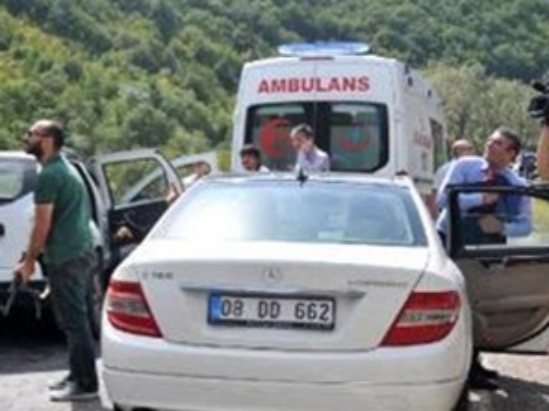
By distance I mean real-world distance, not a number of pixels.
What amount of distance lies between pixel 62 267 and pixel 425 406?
109 inches

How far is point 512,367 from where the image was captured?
8.19 metres

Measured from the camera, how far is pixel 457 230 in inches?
260

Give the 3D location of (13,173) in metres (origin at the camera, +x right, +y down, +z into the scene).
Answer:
(-2.08, -0.26, 8.75)

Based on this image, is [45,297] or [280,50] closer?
[45,297]

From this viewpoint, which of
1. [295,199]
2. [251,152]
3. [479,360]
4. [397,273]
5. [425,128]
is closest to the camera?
[397,273]

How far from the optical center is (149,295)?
16.9 ft

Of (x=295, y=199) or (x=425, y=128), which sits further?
(x=425, y=128)

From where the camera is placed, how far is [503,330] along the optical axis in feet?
21.6

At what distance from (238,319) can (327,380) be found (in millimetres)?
504

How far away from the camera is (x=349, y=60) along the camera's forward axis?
1176cm

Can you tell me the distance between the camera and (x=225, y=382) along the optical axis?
493 centimetres

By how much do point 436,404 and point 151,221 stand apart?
18.2 ft

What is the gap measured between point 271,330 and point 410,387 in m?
0.68

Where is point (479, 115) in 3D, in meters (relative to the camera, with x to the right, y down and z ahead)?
(13.05, -5.72, 69.15)

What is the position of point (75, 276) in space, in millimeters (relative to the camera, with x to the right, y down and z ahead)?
(-1236, 443, 6778)

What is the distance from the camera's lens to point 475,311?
6.54m

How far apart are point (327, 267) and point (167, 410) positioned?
996mm

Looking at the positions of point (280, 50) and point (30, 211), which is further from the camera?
point (280, 50)

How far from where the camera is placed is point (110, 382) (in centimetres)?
521

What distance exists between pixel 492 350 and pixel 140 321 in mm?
2549

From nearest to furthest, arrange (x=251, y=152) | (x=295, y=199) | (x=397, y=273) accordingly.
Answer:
1. (x=397, y=273)
2. (x=295, y=199)
3. (x=251, y=152)

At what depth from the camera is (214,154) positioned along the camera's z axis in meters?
11.4
